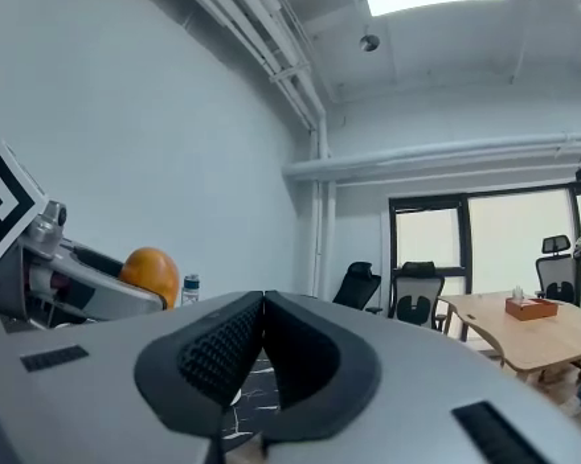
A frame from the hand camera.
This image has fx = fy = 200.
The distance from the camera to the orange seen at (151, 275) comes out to 0.15 meters.
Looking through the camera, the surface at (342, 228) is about 2.37 meters away.
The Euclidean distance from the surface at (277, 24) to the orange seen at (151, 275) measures 1.93 meters.
